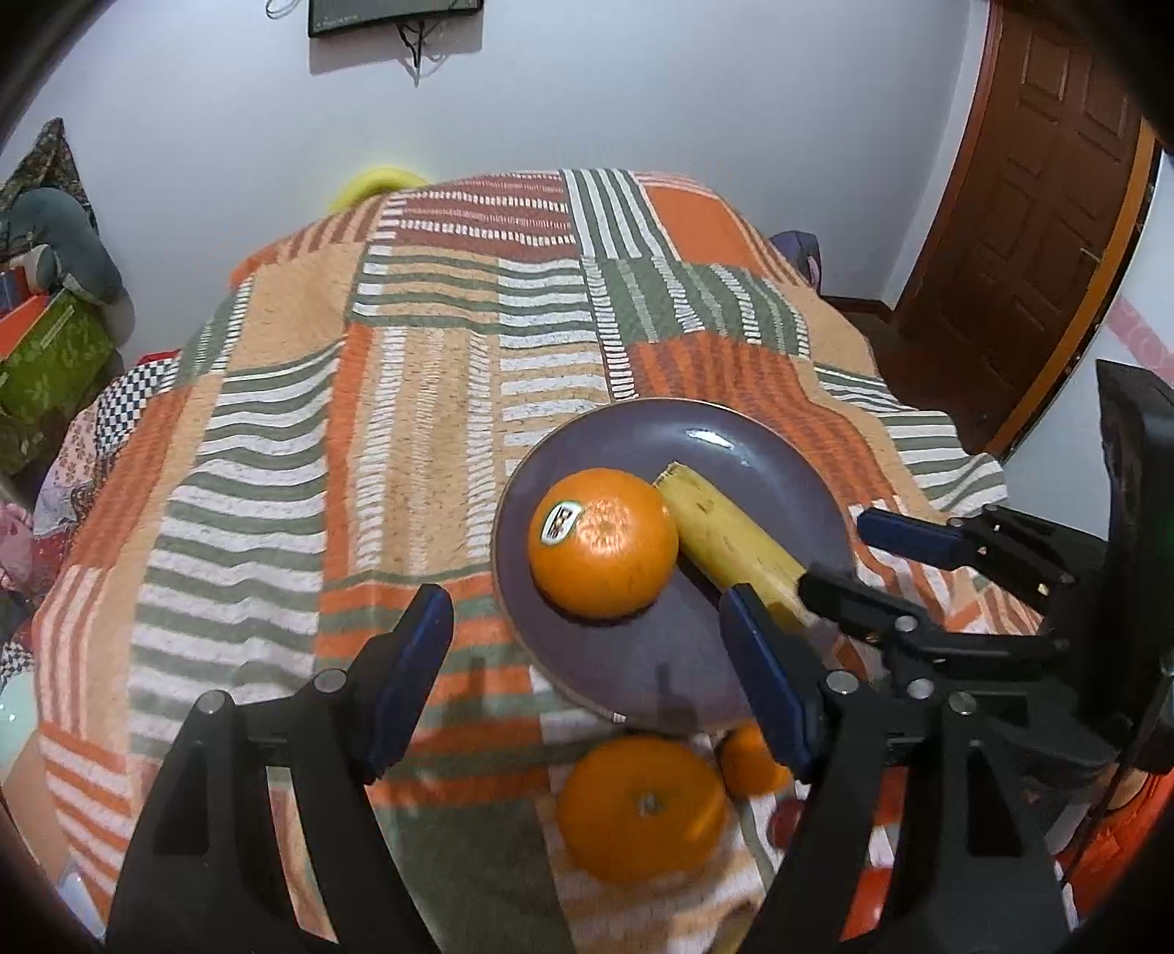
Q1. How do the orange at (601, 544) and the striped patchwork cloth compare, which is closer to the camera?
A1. The orange

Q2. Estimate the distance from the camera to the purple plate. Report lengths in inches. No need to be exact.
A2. Approx. 8 inches

